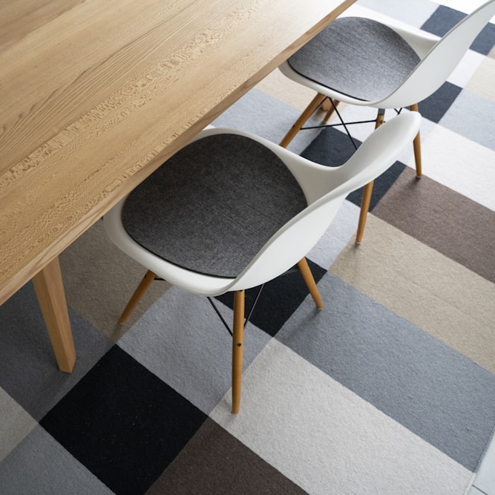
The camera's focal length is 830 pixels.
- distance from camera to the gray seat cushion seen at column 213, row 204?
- 1.588 meters
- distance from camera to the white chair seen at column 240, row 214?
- 1.579 meters
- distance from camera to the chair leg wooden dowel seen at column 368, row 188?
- 1.897 meters
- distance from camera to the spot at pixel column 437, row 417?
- 1.769 meters
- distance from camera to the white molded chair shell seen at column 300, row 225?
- 1.307 meters
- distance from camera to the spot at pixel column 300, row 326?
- 1.885 meters
